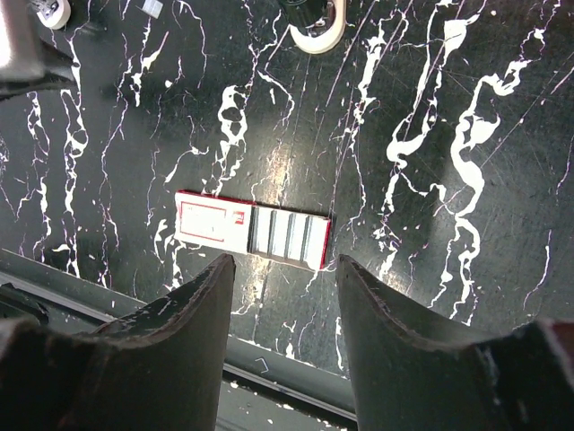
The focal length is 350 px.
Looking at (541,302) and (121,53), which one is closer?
(541,302)

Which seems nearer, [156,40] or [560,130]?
[560,130]

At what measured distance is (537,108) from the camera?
20.8 centimetres

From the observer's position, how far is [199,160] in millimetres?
284

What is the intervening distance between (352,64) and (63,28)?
258mm

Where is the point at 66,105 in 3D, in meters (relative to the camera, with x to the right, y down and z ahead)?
(-0.204, -0.104, 0.317)

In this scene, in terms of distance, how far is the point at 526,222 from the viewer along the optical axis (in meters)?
0.219

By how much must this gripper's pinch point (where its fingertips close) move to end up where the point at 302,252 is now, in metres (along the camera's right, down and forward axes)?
(0.011, 0.006, 0.116)

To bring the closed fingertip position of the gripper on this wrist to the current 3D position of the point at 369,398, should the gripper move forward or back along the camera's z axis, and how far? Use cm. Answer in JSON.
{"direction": "back", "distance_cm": 5.7}

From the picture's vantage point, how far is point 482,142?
0.722 feet

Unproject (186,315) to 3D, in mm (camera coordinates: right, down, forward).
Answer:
(-25, 23, 84)

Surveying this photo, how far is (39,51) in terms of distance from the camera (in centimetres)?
14.1

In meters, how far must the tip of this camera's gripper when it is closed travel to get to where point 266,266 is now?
0.134

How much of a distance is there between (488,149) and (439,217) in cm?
5.2

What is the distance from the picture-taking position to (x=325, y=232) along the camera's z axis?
0.251m

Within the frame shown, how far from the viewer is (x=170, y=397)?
69 millimetres

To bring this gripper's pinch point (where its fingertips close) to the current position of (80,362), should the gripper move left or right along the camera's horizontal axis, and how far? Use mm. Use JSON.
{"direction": "left", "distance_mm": 25}

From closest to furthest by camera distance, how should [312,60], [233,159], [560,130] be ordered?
[560,130], [312,60], [233,159]

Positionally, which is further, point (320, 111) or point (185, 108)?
point (185, 108)

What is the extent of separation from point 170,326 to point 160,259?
0.253m

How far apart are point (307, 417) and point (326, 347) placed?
0.219 ft

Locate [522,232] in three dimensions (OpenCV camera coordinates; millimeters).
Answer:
(147, 8, 221)

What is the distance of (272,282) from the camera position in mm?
281

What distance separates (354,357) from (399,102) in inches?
7.02

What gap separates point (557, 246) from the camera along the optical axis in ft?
0.710

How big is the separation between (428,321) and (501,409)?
1.49 inches

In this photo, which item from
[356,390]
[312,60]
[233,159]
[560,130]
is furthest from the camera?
[233,159]
